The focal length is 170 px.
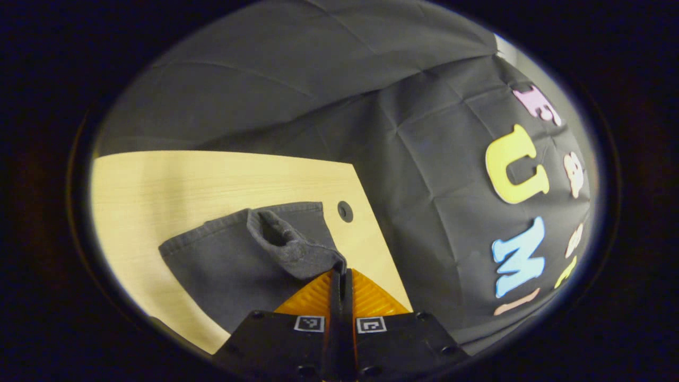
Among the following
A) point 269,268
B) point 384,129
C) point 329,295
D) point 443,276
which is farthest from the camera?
point 384,129

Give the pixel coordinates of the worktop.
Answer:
(175, 180)

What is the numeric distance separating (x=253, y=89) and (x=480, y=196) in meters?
1.140

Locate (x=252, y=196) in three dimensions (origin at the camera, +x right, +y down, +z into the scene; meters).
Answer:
(-0.149, 0.006, 0.260)

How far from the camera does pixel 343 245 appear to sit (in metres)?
0.376

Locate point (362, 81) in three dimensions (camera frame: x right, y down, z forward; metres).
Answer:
(0.131, -0.727, 0.764)

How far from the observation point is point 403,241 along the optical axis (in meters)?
0.686

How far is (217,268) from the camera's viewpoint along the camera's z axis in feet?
0.504

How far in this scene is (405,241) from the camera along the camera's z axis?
2.241 feet

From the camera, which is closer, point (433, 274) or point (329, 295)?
point (329, 295)

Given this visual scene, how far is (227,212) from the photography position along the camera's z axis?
0.209 metres

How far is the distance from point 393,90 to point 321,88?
0.436 metres

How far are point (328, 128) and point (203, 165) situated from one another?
952 millimetres

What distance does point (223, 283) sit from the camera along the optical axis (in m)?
0.147

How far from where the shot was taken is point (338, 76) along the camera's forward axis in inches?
26.78

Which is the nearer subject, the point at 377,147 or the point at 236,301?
the point at 236,301

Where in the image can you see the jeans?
(233, 260)

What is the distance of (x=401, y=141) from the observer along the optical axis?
0.762 m

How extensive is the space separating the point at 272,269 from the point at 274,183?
18.3 centimetres
